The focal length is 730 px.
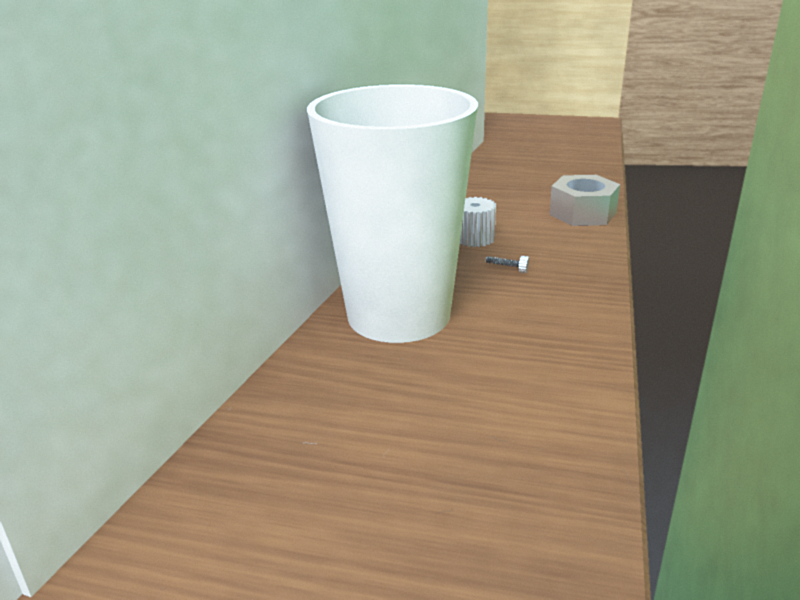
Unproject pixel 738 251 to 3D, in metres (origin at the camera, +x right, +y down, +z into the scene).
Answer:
(0.320, -0.046, 0.689)

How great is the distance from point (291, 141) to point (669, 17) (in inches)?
115.59

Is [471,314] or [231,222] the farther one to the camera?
[471,314]

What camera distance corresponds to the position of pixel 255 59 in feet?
0.966

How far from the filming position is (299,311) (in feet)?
1.199

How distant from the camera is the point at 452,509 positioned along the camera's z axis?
25.7cm

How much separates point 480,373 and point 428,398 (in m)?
0.030

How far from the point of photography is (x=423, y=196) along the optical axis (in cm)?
31.0

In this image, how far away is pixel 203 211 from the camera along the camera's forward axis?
0.279 meters

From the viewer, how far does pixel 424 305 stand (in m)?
0.344

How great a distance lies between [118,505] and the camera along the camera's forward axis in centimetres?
26.1

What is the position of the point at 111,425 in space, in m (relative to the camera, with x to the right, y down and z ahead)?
(-0.099, 0.043, 0.251)

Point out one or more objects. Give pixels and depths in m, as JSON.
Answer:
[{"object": "nut", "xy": [584, 203], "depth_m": 0.460}, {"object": "bolt", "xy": [515, 263], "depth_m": 0.412}]

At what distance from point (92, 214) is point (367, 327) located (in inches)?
6.10

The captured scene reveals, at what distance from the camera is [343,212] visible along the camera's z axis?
1.057ft

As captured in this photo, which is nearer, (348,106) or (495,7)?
(348,106)

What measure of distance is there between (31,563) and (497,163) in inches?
17.46

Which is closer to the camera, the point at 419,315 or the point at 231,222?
the point at 231,222
